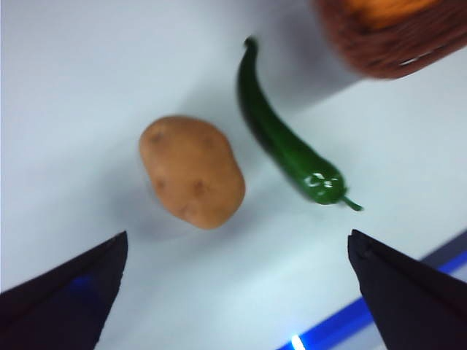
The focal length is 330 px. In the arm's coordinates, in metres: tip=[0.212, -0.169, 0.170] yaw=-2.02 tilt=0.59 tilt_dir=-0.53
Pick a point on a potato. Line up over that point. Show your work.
Potato: at (193, 171)
Spot straight below the gripper: (230, 247)
Offset right in the picture ≈ -0.025 m
Offset up in the picture ≈ 0.048 m
Picture right, in the arm's axes = (cos(yaw), sin(yaw)) = (cos(-2.02), sin(-2.02)) = (-0.434, -0.901)
Picture up, in the arm's axes = (-sin(yaw), cos(yaw)) = (0.901, -0.434)
Move = offset right * picture right + offset up * picture up = -0.025 * (-0.434, -0.901) + 0.048 * (0.901, -0.434) = (0.054, 0.002) m
Target = tip + move = (0.212, -0.169) + (0.054, 0.002) = (0.266, -0.167) m
Distance to move = sqrt(0.054^2 + 0.002^2) = 0.054 m
Lined up before the move (within 0.02 m)? 0.054 >= 0.02, so no
